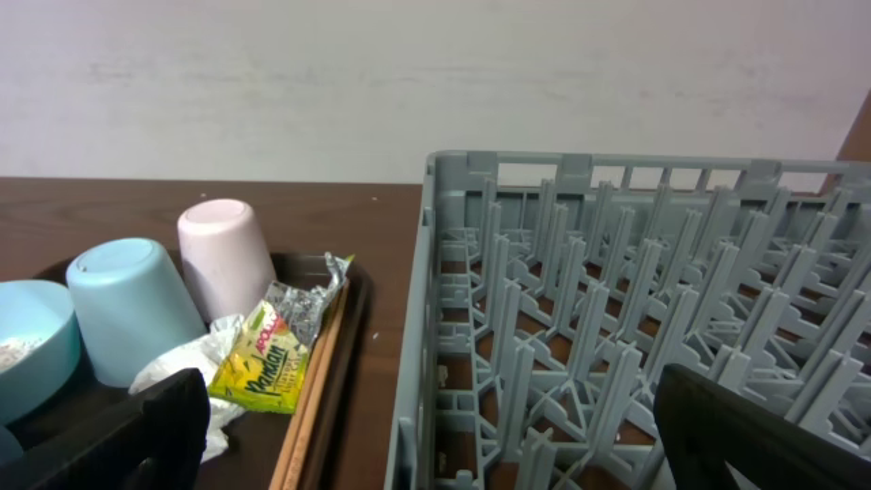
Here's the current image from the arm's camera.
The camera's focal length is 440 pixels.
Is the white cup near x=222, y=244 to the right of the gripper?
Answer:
No.
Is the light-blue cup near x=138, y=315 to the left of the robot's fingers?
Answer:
Yes.
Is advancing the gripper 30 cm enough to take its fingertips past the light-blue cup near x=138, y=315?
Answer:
Yes.
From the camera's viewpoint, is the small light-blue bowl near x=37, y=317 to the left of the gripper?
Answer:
Yes.
